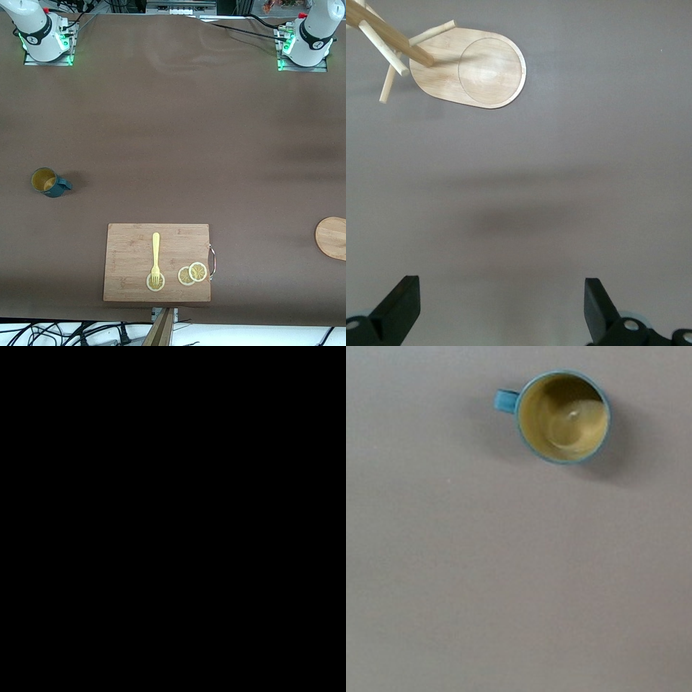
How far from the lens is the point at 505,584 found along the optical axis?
2.107ft

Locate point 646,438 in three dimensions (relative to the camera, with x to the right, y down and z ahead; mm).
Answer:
(132, -83, 582)

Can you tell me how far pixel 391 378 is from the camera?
0.623 m

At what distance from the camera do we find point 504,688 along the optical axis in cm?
66.7

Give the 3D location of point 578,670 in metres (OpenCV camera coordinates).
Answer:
(0.068, 0.170, 0.645)

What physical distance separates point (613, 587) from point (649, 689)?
126 mm

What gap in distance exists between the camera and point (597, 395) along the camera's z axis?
579 mm

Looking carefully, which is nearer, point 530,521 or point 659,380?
point 659,380

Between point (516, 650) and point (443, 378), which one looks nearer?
point (443, 378)

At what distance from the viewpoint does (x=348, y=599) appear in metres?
0.681

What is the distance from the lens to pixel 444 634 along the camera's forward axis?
0.668m

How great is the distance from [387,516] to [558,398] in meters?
0.227

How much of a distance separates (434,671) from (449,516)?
18.2 cm

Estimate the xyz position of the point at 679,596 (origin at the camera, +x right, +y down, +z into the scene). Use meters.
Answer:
(0.174, 0.084, 0.606)

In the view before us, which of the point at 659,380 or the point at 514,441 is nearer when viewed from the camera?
the point at 659,380

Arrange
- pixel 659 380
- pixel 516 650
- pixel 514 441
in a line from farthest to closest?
pixel 516 650 > pixel 514 441 > pixel 659 380

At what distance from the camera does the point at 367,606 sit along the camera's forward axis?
67.9cm

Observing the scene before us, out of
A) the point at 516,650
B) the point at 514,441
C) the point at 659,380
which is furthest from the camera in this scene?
the point at 516,650

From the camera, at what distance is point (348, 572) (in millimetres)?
675

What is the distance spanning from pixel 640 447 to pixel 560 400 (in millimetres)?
96

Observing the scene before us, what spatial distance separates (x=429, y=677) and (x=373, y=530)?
178 millimetres

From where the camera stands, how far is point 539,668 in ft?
2.146

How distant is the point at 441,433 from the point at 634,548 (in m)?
0.237
